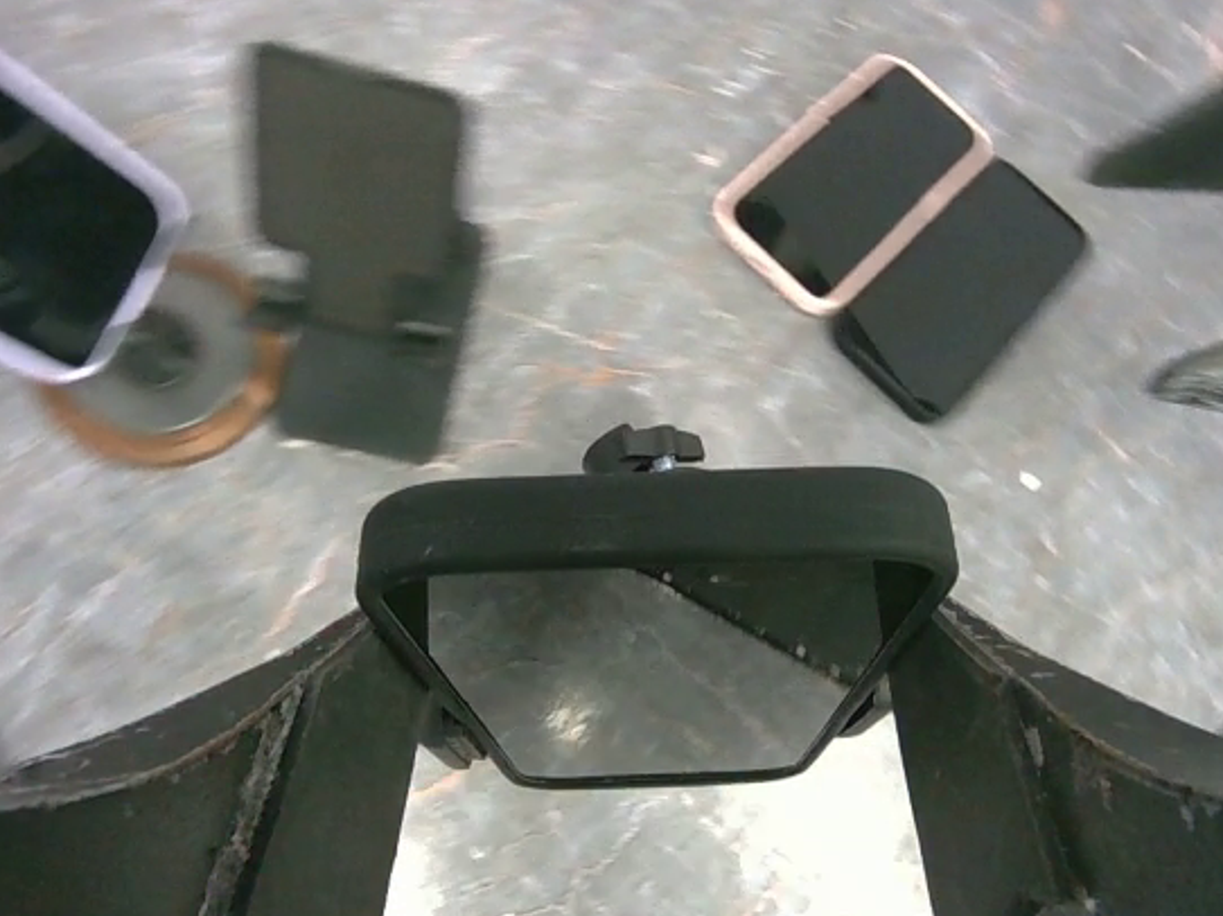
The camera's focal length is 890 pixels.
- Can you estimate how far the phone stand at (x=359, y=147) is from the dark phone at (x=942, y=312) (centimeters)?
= 28
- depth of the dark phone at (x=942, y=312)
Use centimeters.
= 44
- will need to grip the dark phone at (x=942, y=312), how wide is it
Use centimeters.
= 7
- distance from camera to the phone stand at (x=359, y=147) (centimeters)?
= 27
